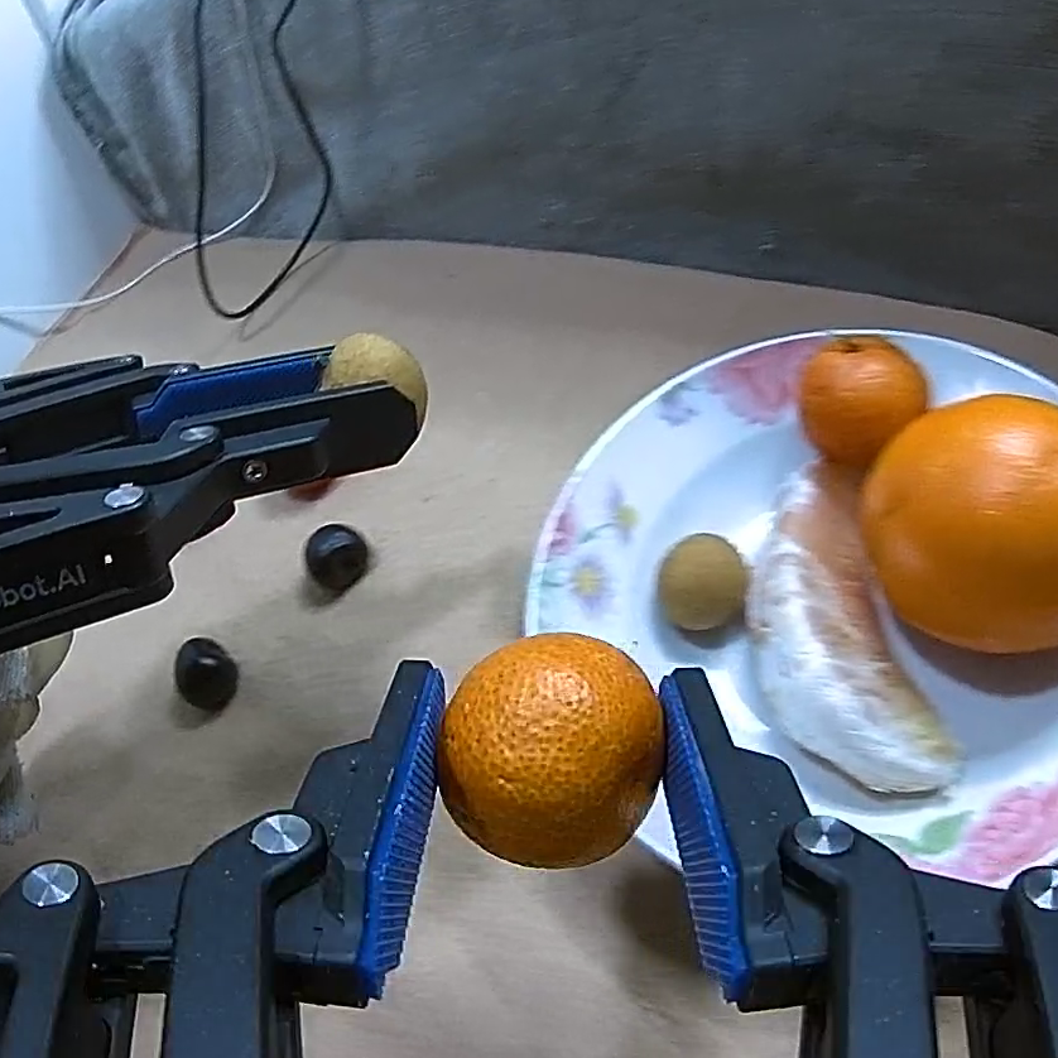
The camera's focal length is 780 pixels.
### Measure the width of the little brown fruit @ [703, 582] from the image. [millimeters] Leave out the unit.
25

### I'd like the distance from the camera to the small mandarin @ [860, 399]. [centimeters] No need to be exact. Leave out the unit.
20

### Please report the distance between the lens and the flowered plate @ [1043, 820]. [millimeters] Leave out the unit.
132

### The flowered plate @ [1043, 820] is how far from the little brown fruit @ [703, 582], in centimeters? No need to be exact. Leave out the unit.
11

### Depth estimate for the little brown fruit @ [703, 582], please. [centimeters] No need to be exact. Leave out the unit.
20

